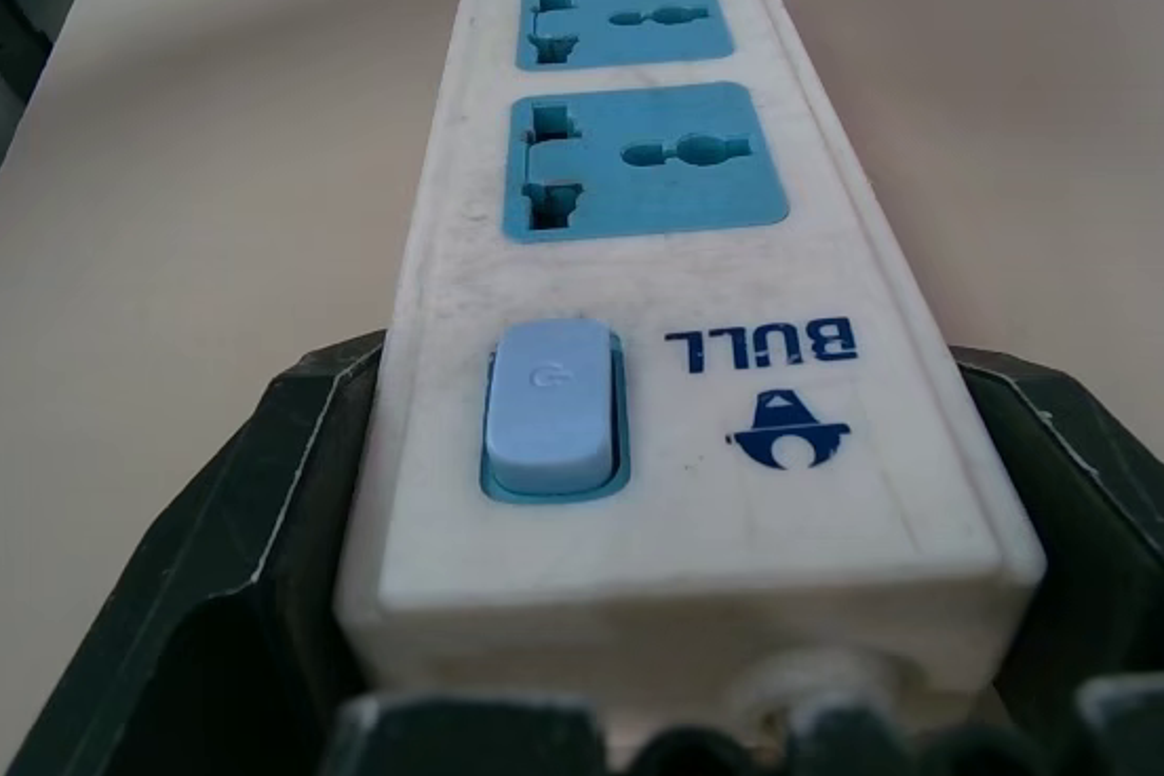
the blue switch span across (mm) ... 12
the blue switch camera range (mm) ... 69
